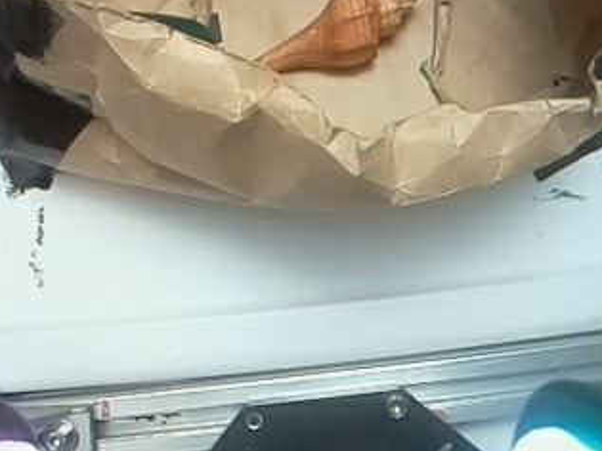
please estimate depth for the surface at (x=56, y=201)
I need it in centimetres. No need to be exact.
Around 28 cm.
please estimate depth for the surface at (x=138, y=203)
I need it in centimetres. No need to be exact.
Around 28 cm.
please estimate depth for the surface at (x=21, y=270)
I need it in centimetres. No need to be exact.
Around 28 cm.
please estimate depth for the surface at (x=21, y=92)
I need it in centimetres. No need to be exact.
Around 21 cm.
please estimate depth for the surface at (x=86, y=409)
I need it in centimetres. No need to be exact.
Around 28 cm.
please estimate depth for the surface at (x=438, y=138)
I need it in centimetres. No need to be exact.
Around 18 cm.
